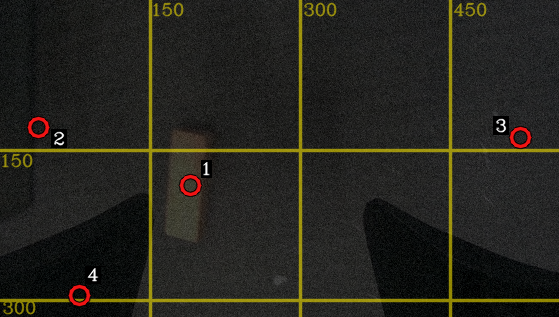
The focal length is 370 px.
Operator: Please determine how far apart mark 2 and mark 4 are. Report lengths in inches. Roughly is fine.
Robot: 9
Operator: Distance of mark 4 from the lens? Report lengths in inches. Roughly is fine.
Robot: 3
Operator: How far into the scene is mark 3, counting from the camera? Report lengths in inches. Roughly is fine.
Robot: 8
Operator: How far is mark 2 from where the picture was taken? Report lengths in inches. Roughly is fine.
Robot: 11
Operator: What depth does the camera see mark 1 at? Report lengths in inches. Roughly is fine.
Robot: 9
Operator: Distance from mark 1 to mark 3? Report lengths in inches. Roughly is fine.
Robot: 8
